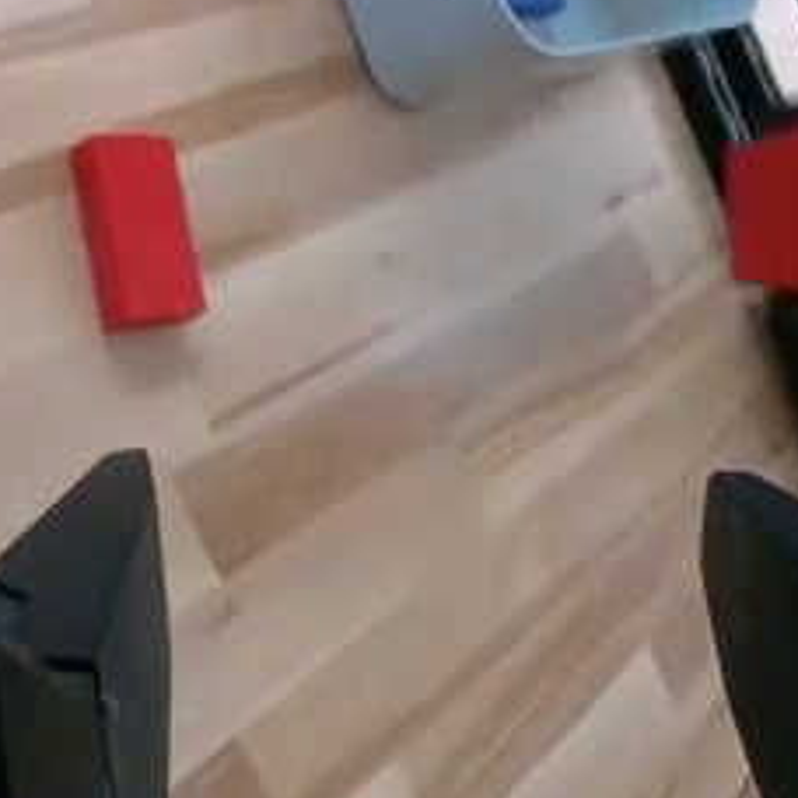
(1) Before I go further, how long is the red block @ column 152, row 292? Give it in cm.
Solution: 6.1 centimeters
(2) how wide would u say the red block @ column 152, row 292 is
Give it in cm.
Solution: 3.3 centimeters
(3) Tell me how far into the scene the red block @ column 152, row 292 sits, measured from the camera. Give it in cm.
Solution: 35.4 centimeters
